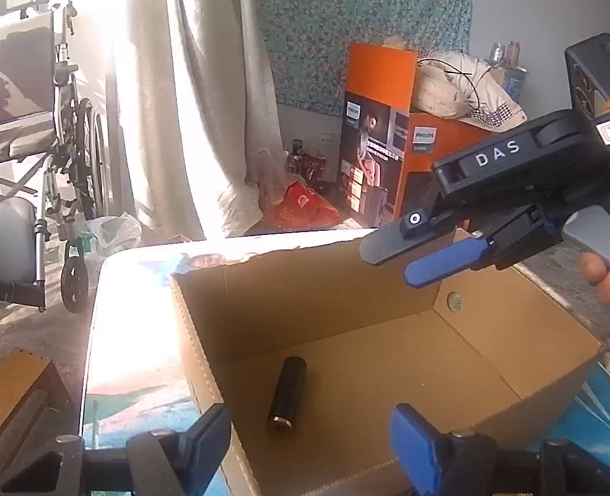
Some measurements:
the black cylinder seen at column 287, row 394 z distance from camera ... 366 mm
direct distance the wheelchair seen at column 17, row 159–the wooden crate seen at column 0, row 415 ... 749 mm
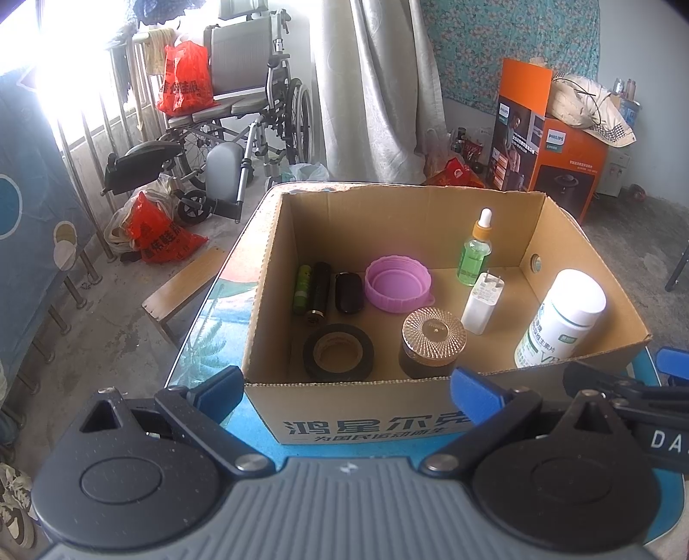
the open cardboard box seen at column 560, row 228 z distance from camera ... 312 mm
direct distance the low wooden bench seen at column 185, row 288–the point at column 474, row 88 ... 1884 mm
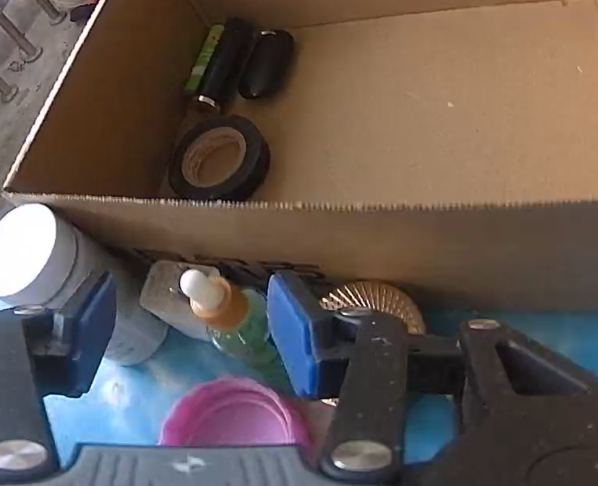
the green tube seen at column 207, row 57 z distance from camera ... 454 mm
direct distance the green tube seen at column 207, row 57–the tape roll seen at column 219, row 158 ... 99 mm
